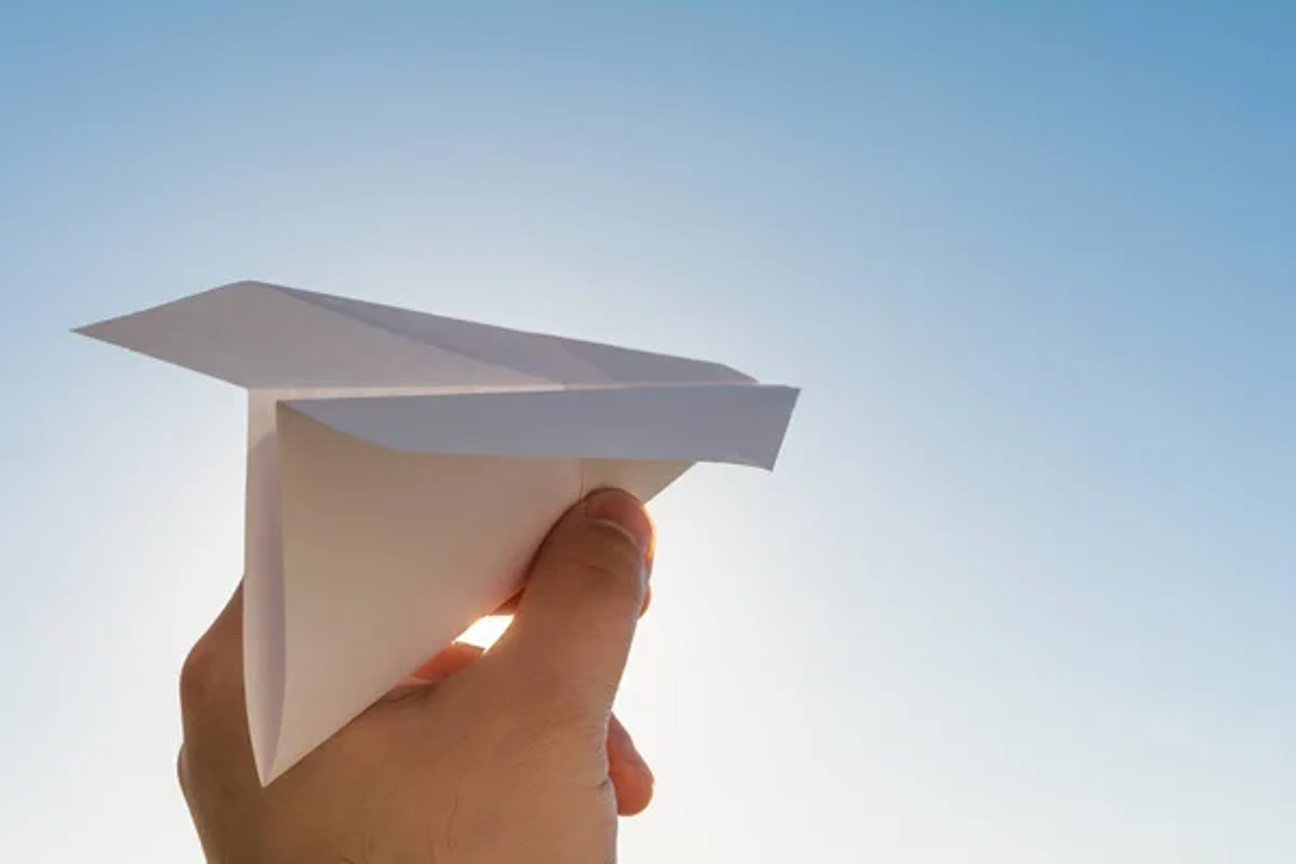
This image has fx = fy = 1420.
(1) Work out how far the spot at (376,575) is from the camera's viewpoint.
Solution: 42.1 cm.
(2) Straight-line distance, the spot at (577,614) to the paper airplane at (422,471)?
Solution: 7.2 cm.
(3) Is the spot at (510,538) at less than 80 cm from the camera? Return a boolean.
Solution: True
